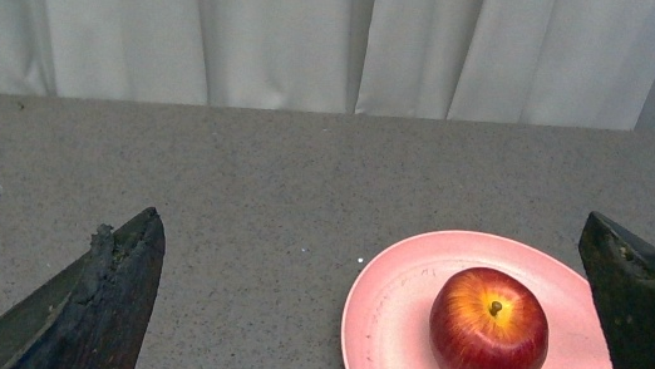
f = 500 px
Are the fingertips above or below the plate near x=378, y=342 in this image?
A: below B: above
B
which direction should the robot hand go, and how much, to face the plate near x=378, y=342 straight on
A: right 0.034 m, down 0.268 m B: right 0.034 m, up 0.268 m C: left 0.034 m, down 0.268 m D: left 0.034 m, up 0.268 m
A
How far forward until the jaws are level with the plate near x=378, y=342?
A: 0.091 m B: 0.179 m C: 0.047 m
B
